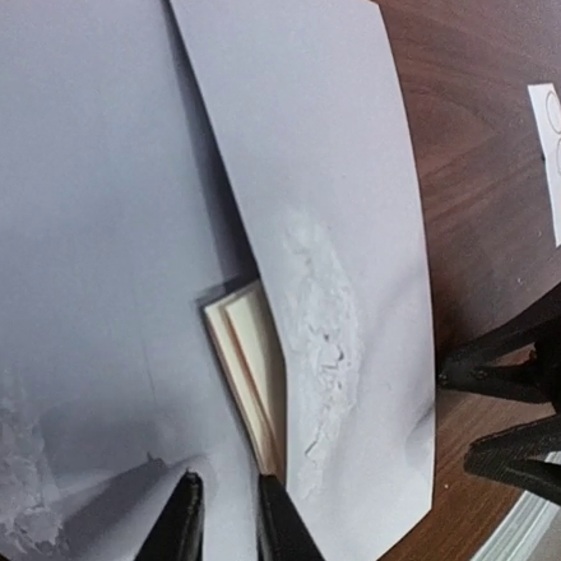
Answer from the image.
Q: Which image half, right or left, should the arm drop a lid in so it is on the other side from the envelope?
A: Right.
Q: With the least rotation, the arm should get the envelope off the edge of the image. Should the camera yaw right or left?
A: Right.
